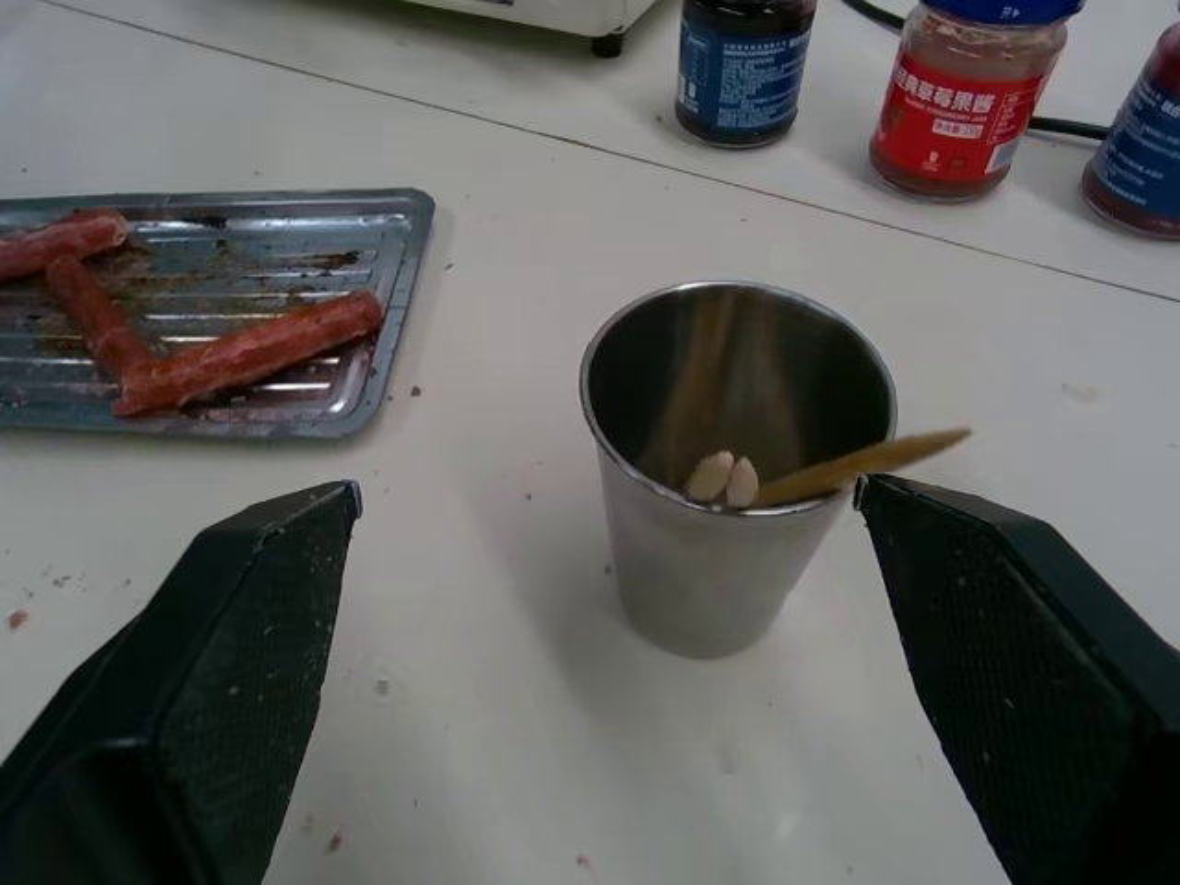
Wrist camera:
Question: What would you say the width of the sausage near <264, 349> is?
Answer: I'd say 1.8 centimetres.

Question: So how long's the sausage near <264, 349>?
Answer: I'd say 9.3 centimetres.

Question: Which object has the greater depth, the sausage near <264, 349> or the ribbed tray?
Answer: The ribbed tray is deeper.

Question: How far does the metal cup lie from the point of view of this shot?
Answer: Its depth is about 18.0 centimetres.

